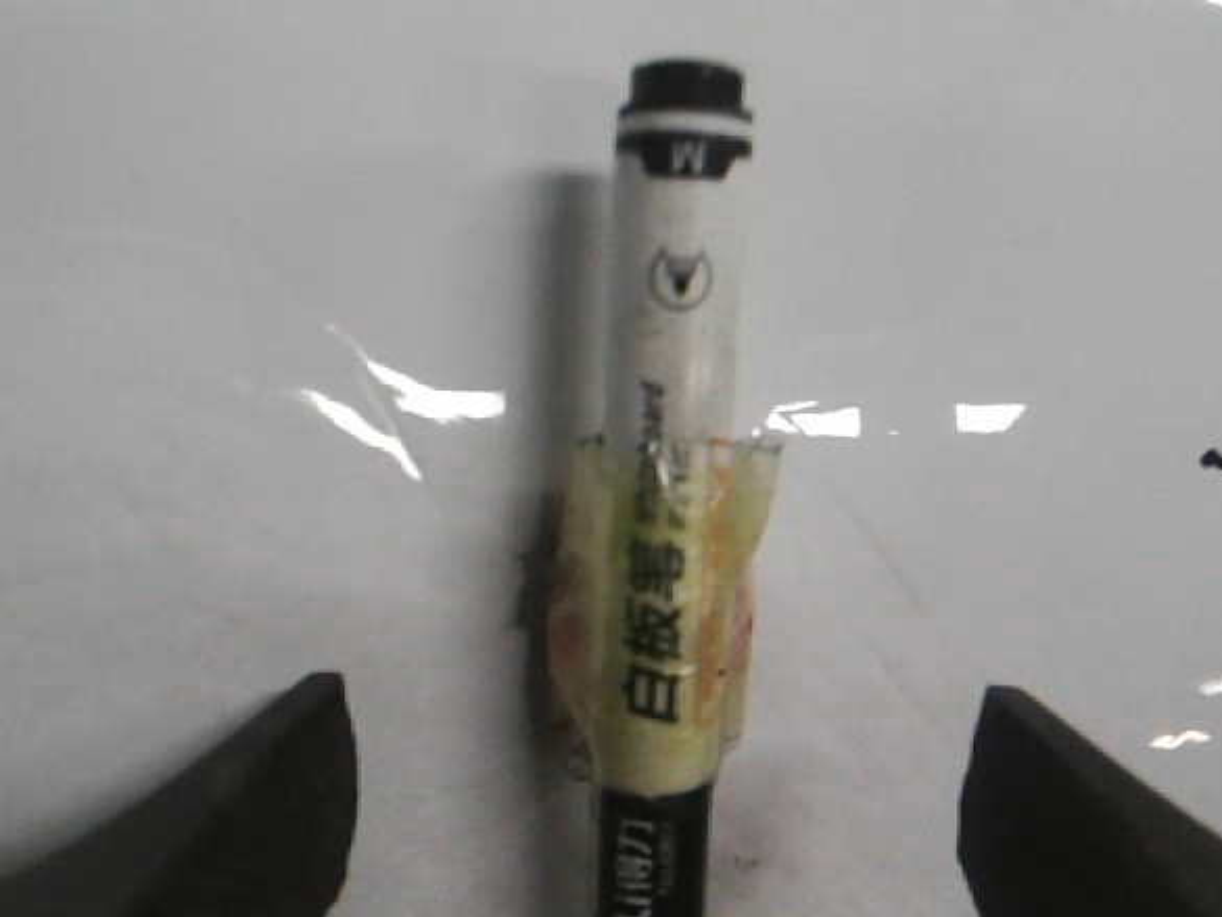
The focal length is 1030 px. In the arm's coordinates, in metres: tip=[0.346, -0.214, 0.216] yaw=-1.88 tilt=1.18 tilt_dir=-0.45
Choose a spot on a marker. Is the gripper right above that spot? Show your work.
Marker: pixel (684, 124)
Spot straight below the gripper: (643, 782)
Offset right in the picture: about -0.018 m, ignoring height (the point only appears right of the landing spot because of the viewpoint)
Offset up in the picture: about 0.041 m
Picture right, in the arm's axes = (cos(yaw), sin(yaw)) = (cos(-1.88), sin(-1.88)) = (-0.304, -0.953)
Picture up, in the arm's axes = (-sin(yaw), cos(yaw)) = (0.953, -0.304)
Move = offset right * picture right + offset up * picture up = -0.018 * (-0.304, -0.953) + 0.041 * (0.953, -0.304) = (0.045, 0.005) m
Target = tip + move = (0.346, -0.214) + (0.045, 0.005) = (0.391, -0.209) m
Length of the move = sqrt(0.045^2 + 0.005^2) = 0.045 m
Lined up (within 0.02 m)? 0.045 >= 0.02, so no
